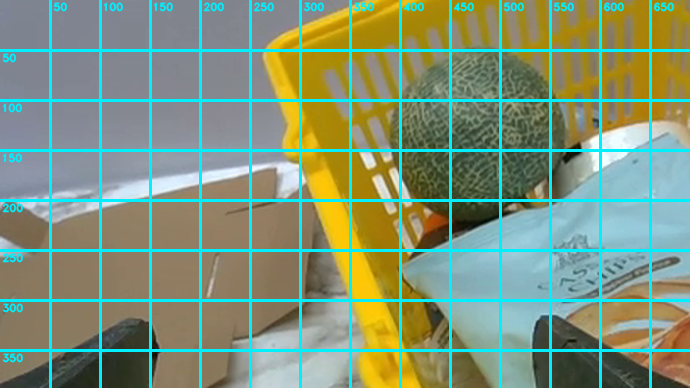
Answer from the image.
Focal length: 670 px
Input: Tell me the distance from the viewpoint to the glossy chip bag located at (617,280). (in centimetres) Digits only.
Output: 33.4
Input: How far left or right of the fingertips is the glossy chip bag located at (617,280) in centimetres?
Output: 13.3 right
